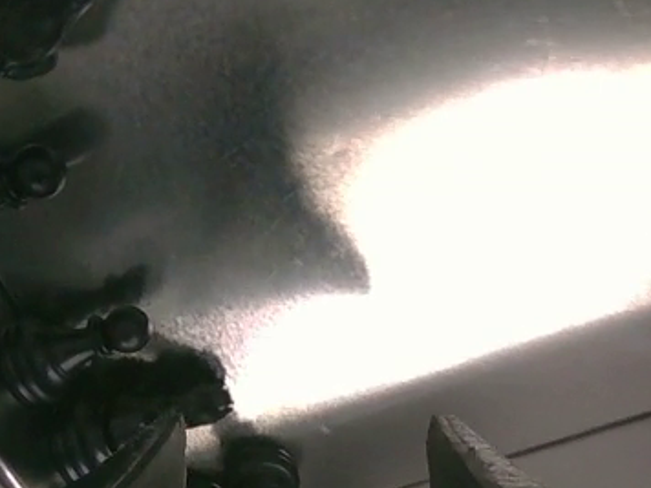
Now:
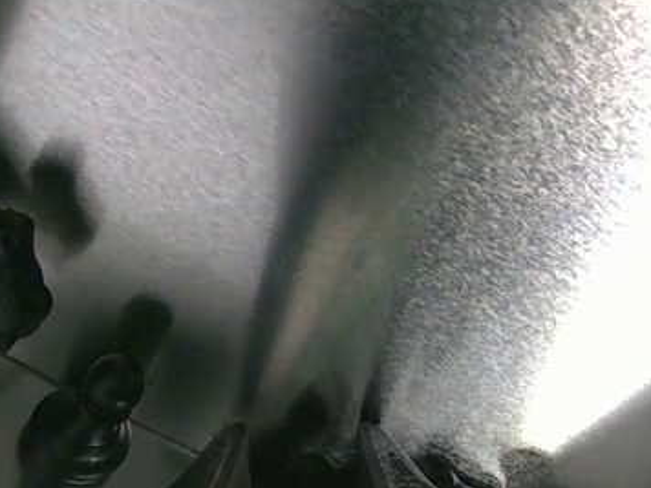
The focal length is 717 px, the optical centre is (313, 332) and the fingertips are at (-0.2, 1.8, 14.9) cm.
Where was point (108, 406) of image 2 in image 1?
[26, 185]
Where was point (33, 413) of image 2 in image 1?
out of view
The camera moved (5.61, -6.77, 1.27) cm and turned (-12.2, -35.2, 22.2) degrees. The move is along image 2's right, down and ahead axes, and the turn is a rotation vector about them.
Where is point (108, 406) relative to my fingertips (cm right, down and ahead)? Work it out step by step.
In image 1: (26, 185)
Lens distortion: small
Corrected for the turn = (26, 185) rotated by (12.2, 35.2, -22.2) degrees = (407, 67)
Parallax in y = 67 - 406 = -339 px
Pixels from centre = 67 - 332 = -265 px
Depth = (focal length * move down - pixels from centre * move ahead) / parallax = (717 * (-6.77) - (-265) * 1.27) / (-339) = (-4854.09 - (-336.55)) / (-339) = -4517.54 / (-339) = 13.3 cm
Right of the camera = (x - centre x) * depth / focal length = (108 - 313) * 13.3 / 717 = -3.8 cm
Down from the camera = (y - centre y) * depth / focal length = (406 - 332) * 13.3 / 717 = 1.4 cm
Offset = (right, down, depth) - fingertips = (-3.8, 1.4, 13.3) - (-0.2, 1.8, 14.9) = (-3.6, -0.4, -1.6) cm
Is that point where the fingertips would close? maybe
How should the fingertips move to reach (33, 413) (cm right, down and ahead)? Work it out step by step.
In image 1: out of view, so can't triangulate
Depth by eye: about 14.9 cm
Right of the camera = (x - centre x) * depth / focal length = (33 - 313) * 14.9 / 717 = -5.8 cm
Down from the camera = (y - centre y) * depth / focal length = (413 - 332) * 14.9 / 717 = 1.7 cm
Offset = (right, down, depth) - fingertips = (-5.8, 1.7, 14.9) - (-0.2, 1.8, 14.9) = (-5.6, -0.1, 0.0) cm
Is that point where the fingertips would close? no
